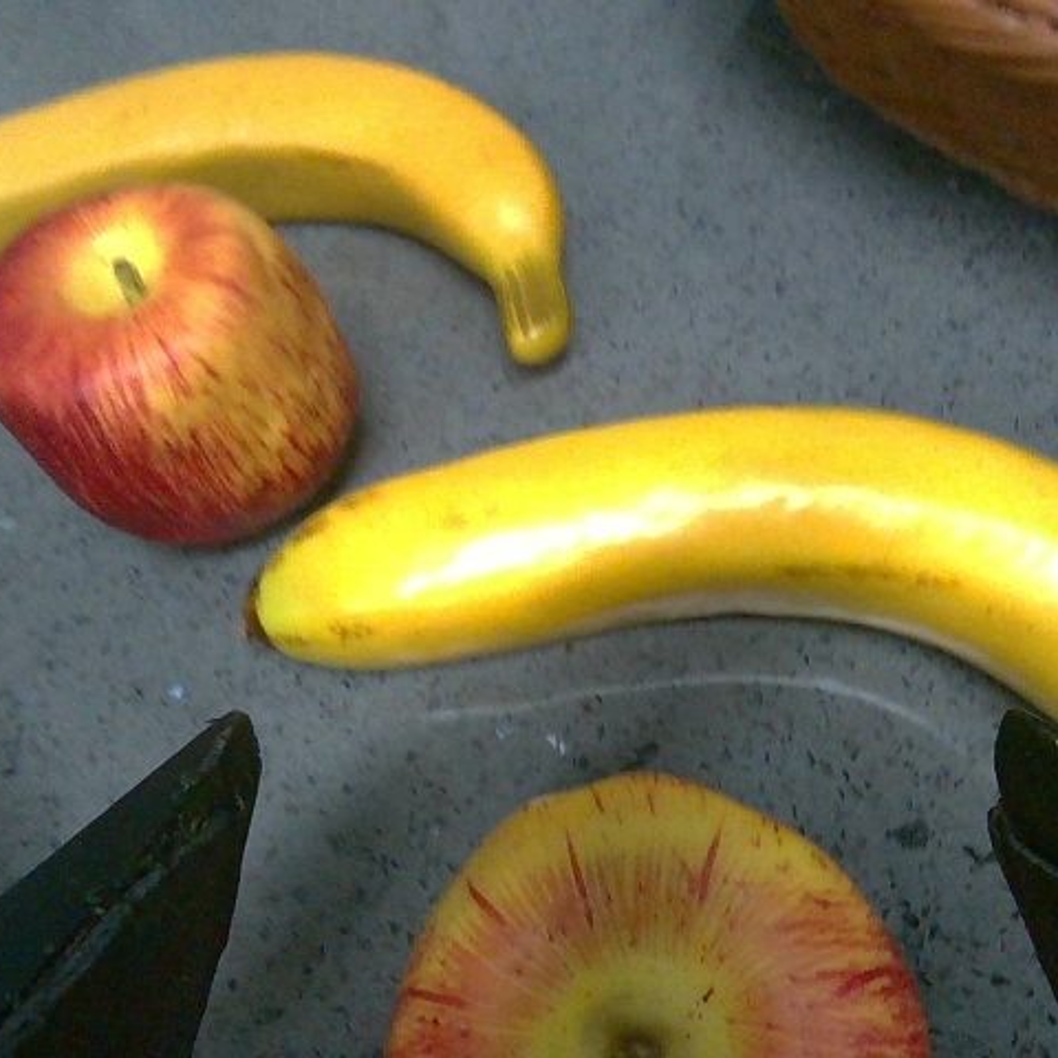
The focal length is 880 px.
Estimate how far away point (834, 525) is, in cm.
15.5
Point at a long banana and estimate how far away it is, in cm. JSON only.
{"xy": [754, 541], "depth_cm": 15.7}
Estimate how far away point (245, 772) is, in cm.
9.6
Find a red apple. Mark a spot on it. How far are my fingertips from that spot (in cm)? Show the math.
Where the fingertips would meet: at (607, 728), depth: about 10.2 cm
Red apple: at (653, 951), depth: about 10.0 cm
Ahead = object depth - fingertip depth = 10.0 - 10.2 = -0.2 cm
Right of the fingertips: about 0.5 cm
Down from the fingertips: about 2.5 cm
Distance = sqrt(ahead^2 + right^2 + down^2) = sqrt((-0.2)^2 + 0.5^2 + 2.5^2) = 2.6 cm
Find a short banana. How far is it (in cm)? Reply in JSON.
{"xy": [247, 142], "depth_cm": 22.5}
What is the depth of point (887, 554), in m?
0.154
